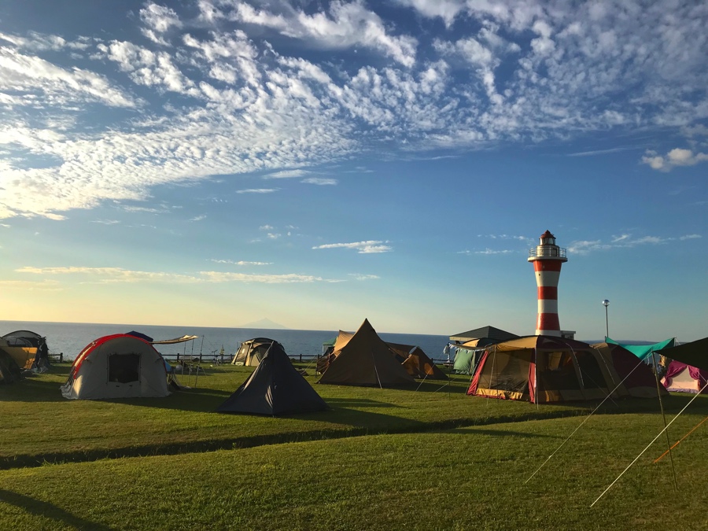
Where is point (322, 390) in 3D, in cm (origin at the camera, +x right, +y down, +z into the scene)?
(-112, 450, 1889)

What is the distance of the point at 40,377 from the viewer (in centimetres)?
2258

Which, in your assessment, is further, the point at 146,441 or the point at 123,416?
the point at 123,416

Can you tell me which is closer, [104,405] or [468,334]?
[104,405]

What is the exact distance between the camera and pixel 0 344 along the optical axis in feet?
67.0

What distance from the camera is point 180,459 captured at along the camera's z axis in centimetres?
847

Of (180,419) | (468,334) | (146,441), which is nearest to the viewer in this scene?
(146,441)

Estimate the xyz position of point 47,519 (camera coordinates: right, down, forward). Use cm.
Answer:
(-333, 276, 571)

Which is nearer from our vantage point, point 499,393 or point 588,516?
point 588,516

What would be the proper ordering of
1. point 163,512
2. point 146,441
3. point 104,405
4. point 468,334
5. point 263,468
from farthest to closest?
point 468,334, point 104,405, point 146,441, point 263,468, point 163,512

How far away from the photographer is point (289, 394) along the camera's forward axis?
1362cm

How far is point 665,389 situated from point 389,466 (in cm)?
1642

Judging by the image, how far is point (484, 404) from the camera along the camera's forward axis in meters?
15.3

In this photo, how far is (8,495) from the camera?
6.50 m

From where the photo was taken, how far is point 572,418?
12.8m

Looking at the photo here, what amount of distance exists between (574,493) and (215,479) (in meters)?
4.77

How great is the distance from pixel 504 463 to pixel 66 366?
28.3m

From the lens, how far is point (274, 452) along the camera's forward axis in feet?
29.4

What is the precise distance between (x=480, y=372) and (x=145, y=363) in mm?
11157

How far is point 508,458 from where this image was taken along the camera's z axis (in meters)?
8.49

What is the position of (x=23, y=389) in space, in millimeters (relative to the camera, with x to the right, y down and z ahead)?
(-11148, 4199, 17719)

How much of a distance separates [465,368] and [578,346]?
14463 millimetres

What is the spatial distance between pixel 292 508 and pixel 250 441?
4441 mm
